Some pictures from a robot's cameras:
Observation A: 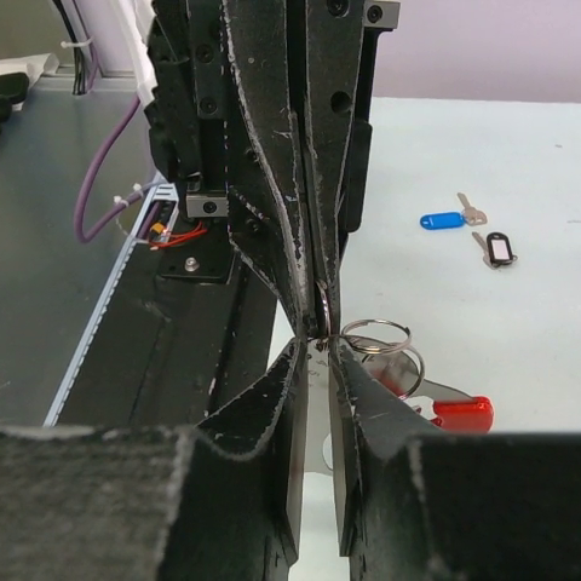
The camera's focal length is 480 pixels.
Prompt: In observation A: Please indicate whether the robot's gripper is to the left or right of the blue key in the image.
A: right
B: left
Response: B

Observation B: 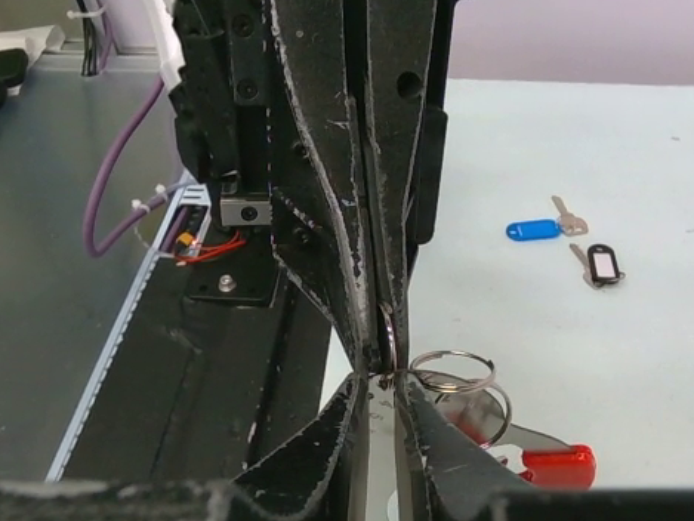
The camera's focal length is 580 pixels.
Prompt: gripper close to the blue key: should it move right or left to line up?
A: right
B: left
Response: A

